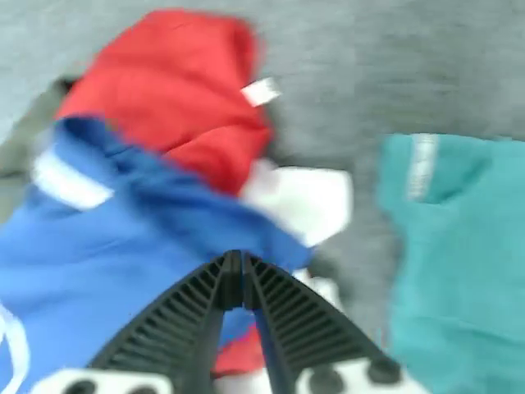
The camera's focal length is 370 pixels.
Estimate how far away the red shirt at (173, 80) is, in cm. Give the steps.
Real size ≈ 11.8 cm
Opposite edges: (103, 49), (266, 121)
Size in pixels = sqrt((266 - 103)^2 + (121 - 49)^2) = 178 px
Distance from the camera = focal length * real size / size in pixels = 370 * 11.8 / 178 = 24.5 cm
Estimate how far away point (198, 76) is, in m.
0.247
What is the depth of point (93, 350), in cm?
17.4
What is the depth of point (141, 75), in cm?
23.5
